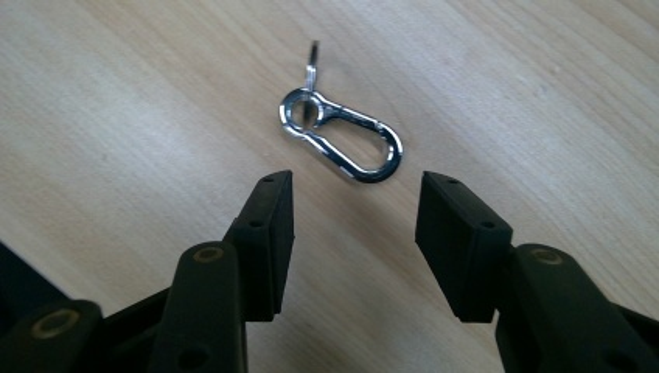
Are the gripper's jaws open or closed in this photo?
They are open
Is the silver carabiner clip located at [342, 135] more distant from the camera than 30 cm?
nope
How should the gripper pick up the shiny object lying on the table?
Grasp it firmly across its narrow side
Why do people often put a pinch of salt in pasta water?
To season the pasta
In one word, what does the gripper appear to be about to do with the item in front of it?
Grasping
